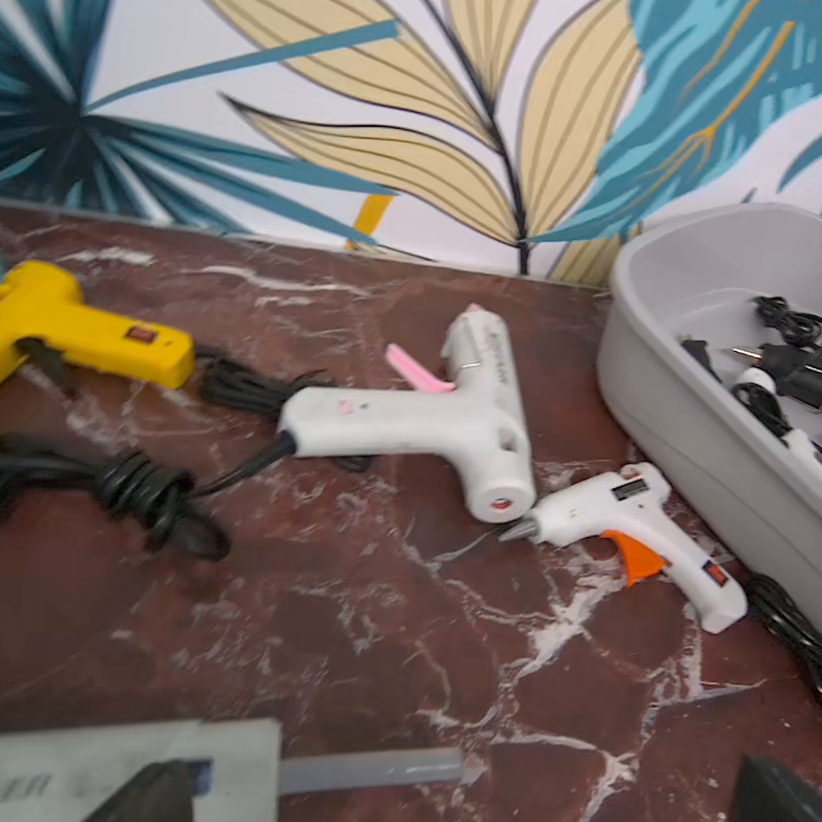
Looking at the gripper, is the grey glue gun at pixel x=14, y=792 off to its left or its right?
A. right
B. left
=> B
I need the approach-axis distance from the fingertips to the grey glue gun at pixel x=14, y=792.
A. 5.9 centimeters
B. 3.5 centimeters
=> A
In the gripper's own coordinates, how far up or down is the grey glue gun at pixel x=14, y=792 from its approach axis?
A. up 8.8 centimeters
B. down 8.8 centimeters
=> B
